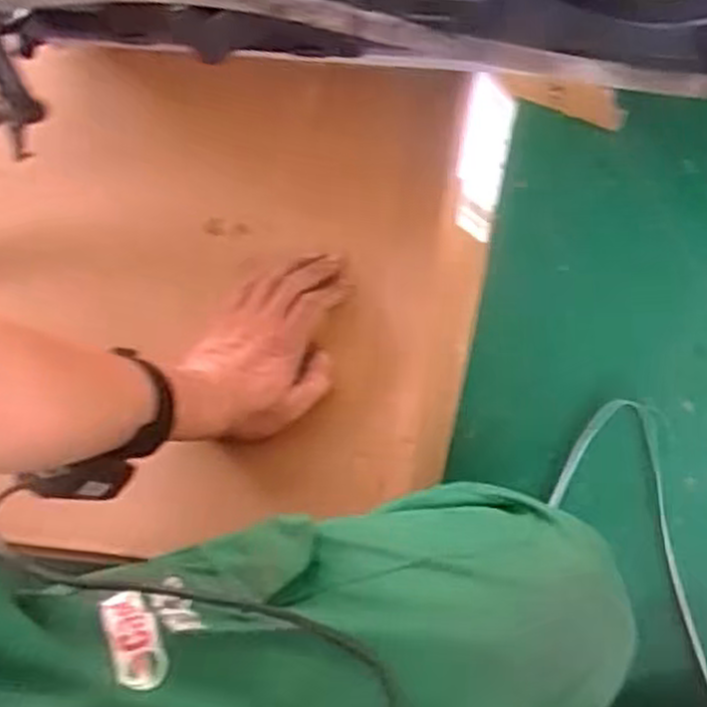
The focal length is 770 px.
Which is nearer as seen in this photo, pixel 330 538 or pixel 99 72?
pixel 330 538

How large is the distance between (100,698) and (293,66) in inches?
20.21

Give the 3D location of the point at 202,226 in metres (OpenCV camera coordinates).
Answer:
(-0.125, -0.116, 0.731)

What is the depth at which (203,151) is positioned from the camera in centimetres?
73.8

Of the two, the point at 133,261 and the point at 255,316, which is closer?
the point at 255,316

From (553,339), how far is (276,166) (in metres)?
0.300

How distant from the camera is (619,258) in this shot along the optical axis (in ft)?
2.322

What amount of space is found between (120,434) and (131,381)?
0.034 metres

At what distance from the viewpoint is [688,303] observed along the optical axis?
0.692 meters

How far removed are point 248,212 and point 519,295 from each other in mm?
259

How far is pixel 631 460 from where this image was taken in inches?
26.65

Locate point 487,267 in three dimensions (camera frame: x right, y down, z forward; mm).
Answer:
(129, -83, 724)

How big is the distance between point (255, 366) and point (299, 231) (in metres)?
0.130

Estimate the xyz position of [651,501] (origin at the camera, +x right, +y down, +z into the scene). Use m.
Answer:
(0.270, 0.134, 0.672)

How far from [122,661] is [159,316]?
13.64 inches

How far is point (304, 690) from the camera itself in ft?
1.431

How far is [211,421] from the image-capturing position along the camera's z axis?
2.087 ft

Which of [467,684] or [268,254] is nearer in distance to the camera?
[467,684]

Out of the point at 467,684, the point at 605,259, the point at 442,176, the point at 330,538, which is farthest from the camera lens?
the point at 605,259

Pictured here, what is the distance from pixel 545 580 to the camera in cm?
47.3

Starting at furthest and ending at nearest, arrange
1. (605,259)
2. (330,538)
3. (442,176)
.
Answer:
(605,259) > (442,176) > (330,538)

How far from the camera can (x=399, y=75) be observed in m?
0.665

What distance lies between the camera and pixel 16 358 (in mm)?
469
